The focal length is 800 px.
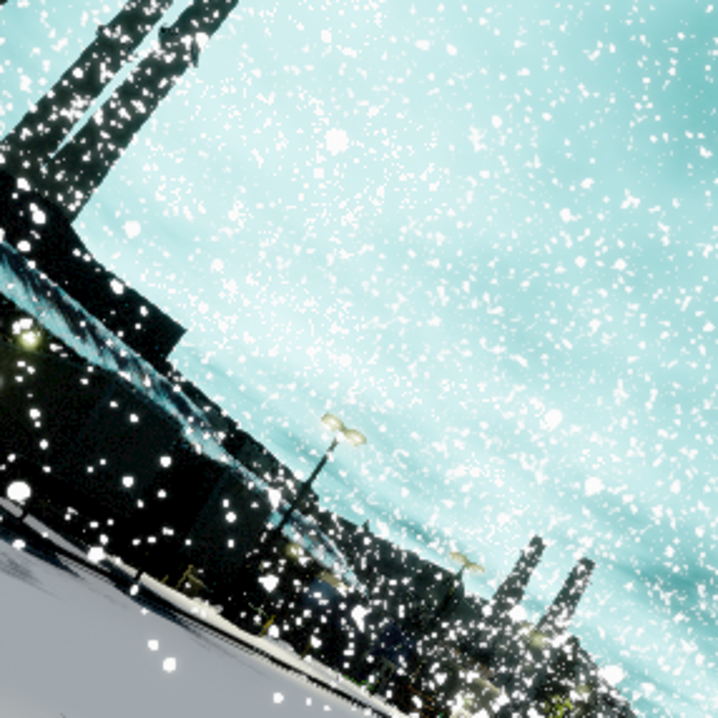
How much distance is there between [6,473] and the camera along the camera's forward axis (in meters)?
29.9

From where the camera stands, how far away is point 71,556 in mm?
21988

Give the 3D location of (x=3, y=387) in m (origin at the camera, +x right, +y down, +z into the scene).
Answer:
(-9.20, 0.98, 21.69)

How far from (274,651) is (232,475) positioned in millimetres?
12566

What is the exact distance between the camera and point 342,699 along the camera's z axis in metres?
32.8

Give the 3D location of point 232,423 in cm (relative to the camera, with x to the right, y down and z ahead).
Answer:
(-860, 496, 5631)

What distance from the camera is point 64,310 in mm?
32886

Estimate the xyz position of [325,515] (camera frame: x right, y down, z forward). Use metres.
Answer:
(-2.57, 13.38, 65.03)

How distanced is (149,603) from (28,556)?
634cm

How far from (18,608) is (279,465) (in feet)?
153

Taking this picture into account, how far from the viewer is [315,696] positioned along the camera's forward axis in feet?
87.1

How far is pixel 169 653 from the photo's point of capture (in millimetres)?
16238

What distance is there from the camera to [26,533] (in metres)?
20.9

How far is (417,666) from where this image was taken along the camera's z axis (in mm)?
60937

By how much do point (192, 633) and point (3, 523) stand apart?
20.0ft

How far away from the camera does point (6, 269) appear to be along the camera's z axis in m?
30.0
